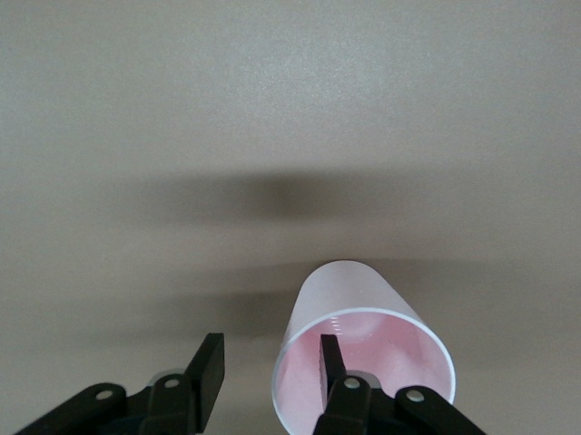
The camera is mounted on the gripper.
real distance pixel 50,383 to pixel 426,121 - 308 millimetres.
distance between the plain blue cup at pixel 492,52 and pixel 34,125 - Not in the image.
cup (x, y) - 349,285
